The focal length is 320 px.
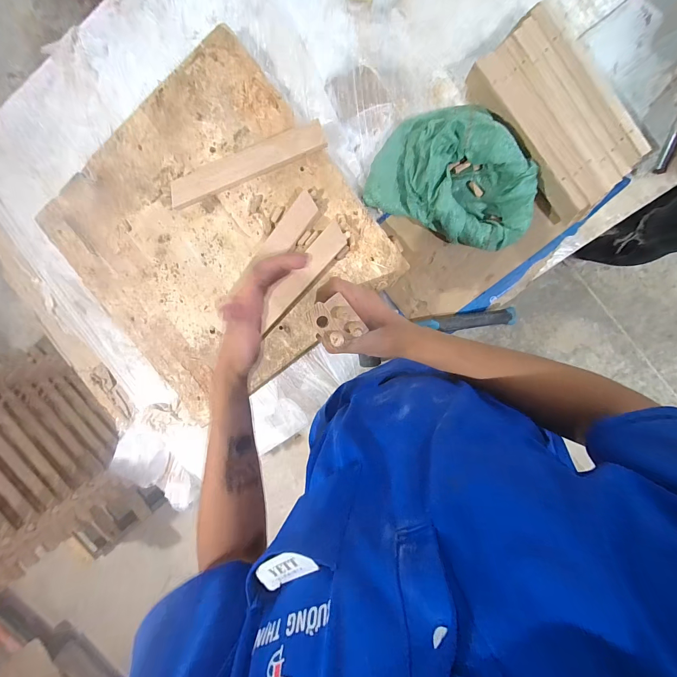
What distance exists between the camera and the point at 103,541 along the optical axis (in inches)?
70.30

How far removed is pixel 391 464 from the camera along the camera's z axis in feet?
0.944

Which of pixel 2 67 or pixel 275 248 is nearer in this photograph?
pixel 275 248

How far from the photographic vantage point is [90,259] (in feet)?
2.320

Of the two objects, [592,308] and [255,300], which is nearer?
[255,300]

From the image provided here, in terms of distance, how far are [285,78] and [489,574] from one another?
835mm

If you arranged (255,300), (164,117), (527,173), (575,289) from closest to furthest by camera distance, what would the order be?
(255,300) → (527,173) → (164,117) → (575,289)

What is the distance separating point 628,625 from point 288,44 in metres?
0.907

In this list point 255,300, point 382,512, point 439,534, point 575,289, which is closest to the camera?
point 439,534

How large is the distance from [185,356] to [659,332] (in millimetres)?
1850

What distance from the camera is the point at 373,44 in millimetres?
629

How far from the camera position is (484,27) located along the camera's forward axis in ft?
2.018

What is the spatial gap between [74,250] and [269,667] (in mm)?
849

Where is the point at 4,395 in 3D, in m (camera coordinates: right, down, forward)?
(-1.252, 0.213, 1.191)

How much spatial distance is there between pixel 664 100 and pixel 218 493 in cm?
101.7

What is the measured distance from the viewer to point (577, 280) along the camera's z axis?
1363 mm

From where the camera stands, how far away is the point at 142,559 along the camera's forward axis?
179.5 centimetres

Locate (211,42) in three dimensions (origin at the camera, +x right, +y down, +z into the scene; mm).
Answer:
(-247, -575, 617)

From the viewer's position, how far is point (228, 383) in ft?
1.197

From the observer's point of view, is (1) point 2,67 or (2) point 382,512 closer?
(2) point 382,512

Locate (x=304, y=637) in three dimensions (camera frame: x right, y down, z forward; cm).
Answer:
(-2.1, 18.4, 19.6)

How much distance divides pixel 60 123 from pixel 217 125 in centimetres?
38.7

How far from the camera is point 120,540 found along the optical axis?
1.787m
